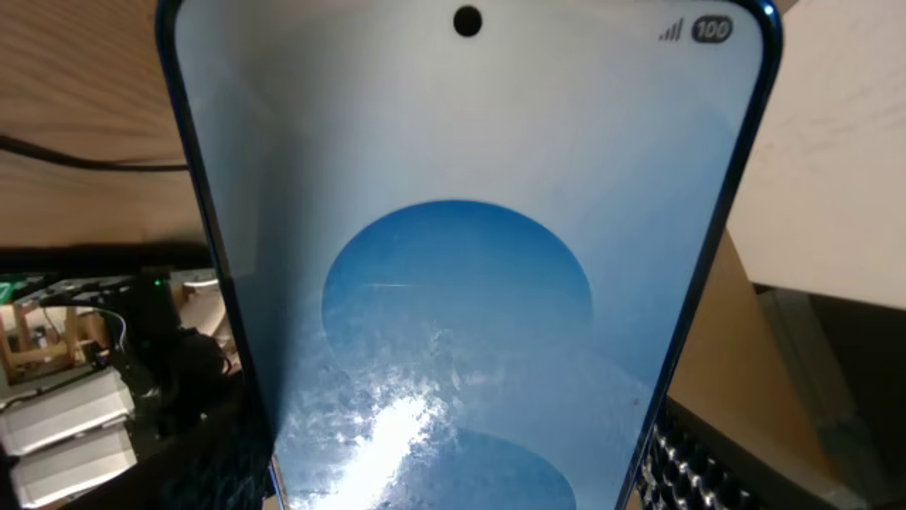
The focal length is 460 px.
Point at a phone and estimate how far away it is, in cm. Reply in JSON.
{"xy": [467, 156], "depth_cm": 6.2}
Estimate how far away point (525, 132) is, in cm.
6.1
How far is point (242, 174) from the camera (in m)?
0.06
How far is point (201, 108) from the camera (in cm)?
6.0
